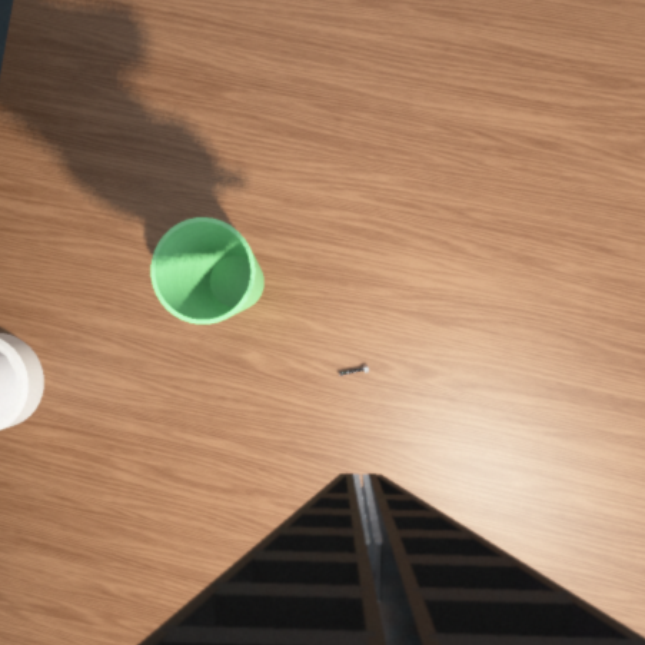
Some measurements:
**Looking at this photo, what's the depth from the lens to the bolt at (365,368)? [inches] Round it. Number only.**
13

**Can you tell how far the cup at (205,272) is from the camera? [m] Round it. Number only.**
0.32

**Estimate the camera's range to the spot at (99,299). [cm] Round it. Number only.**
34

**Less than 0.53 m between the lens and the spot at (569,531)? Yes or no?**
yes

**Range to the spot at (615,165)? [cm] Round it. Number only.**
31

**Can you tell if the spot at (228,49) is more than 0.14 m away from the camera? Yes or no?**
yes

